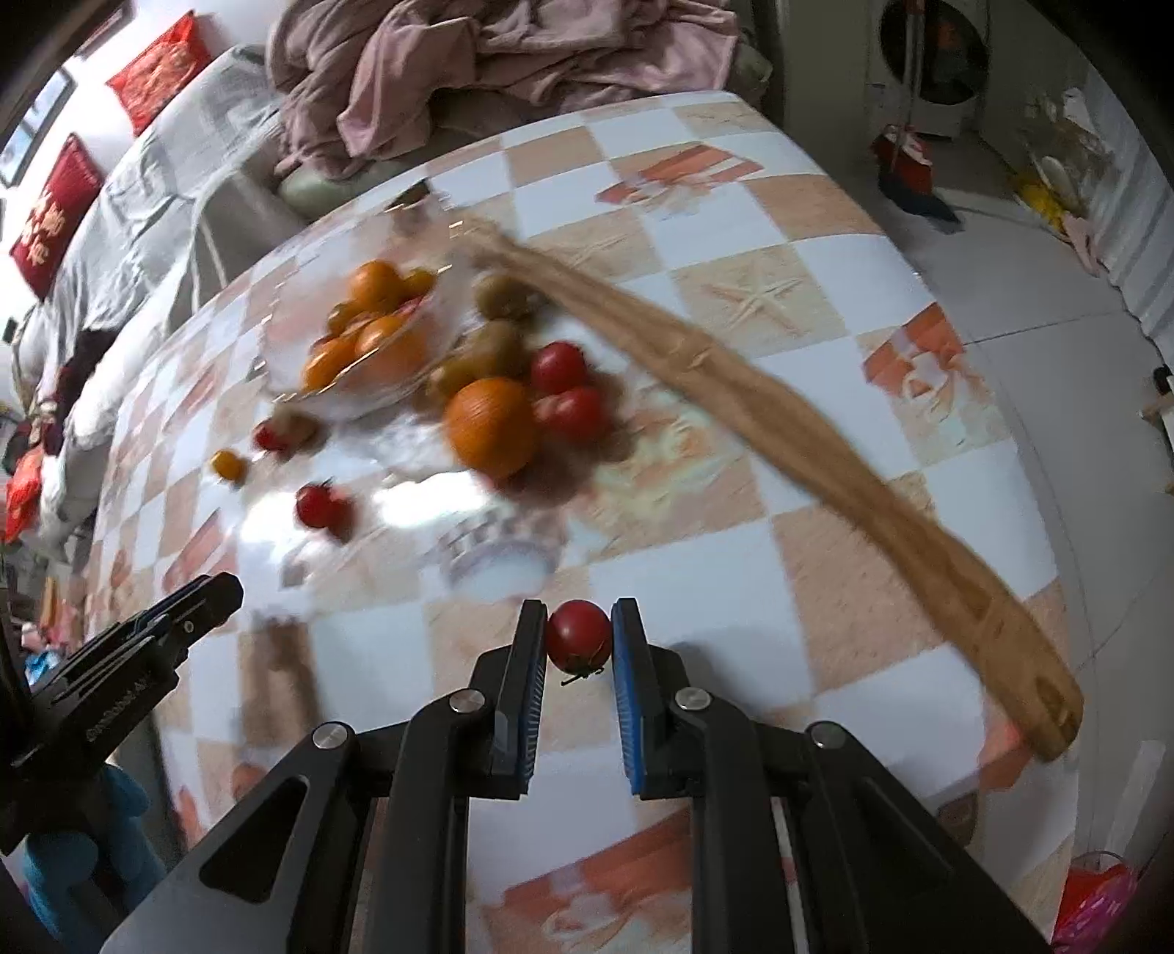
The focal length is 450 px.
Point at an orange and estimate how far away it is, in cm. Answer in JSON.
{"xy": [491, 428], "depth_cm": 15.0}
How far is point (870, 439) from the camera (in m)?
0.142
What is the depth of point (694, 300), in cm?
18.2
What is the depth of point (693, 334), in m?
0.165
